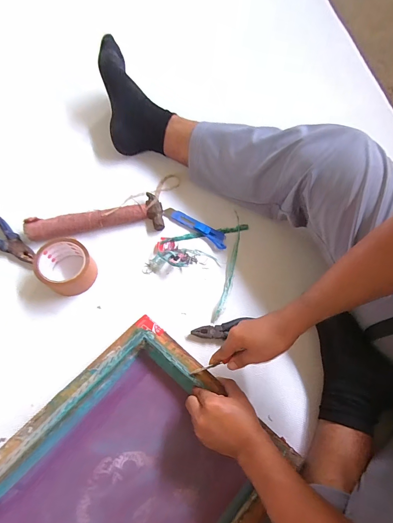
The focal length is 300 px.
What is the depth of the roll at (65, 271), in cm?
55.3
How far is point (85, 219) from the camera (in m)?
0.582
